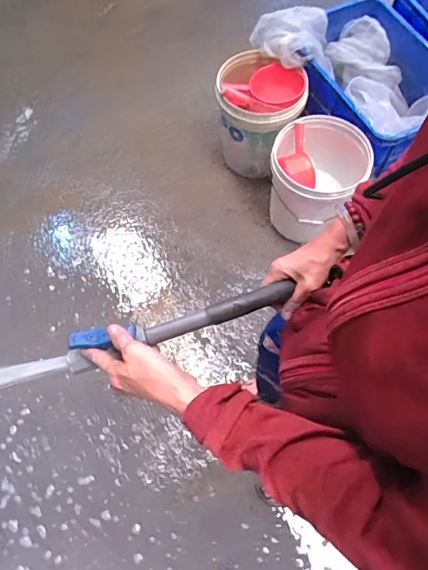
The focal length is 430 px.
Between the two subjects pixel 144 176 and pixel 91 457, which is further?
pixel 144 176

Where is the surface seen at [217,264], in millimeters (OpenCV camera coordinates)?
(12, -79, 1636)

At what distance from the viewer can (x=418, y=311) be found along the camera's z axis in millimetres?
257

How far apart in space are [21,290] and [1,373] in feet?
3.734

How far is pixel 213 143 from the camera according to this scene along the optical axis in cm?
195.8

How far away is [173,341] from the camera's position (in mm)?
1472

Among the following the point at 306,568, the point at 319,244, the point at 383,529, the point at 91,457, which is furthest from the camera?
the point at 91,457

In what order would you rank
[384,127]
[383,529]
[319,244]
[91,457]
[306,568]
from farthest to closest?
1. [384,127]
2. [91,457]
3. [306,568]
4. [319,244]
5. [383,529]

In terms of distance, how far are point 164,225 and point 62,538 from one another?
1101mm

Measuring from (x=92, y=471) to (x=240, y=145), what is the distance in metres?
1.240

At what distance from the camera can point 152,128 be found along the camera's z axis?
1.970 metres

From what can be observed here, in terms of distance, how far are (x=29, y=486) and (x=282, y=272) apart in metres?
1.174

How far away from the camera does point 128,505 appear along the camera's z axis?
1.274 m

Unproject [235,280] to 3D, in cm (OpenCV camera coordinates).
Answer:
(7.7, -1.5, 159.4)

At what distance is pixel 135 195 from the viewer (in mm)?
1799

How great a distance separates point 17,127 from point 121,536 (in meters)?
1.730

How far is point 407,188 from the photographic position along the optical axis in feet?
0.910

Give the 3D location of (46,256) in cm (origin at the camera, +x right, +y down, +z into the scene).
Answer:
(-63.6, -11.0, 165.0)

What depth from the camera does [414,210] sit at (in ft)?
0.887

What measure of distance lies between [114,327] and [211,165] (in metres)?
1.544

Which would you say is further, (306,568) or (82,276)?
(82,276)

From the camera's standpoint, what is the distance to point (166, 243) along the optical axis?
168.0cm

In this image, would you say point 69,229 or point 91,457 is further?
point 69,229
